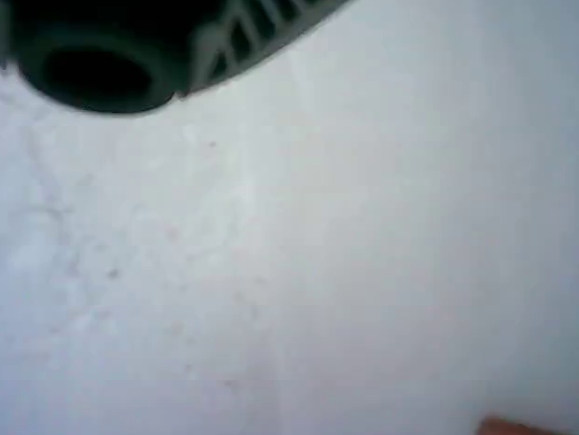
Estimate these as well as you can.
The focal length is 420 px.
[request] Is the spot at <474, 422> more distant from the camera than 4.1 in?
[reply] yes
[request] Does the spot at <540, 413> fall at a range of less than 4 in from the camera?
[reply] no
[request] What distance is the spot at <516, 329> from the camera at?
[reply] approximately 9.8 in
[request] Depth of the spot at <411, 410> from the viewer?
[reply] approximately 10.0 in
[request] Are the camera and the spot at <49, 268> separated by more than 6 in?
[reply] yes
